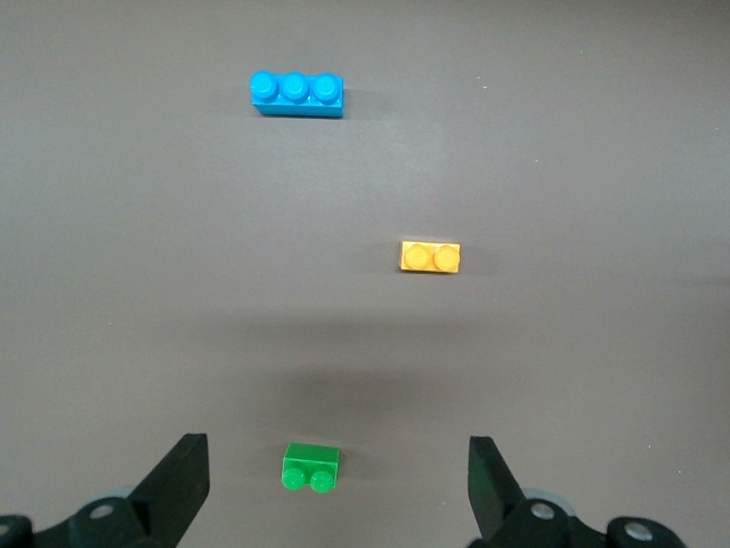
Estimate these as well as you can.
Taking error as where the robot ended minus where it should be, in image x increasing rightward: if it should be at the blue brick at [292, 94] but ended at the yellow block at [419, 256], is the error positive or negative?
positive
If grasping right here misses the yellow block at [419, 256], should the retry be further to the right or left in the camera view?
right
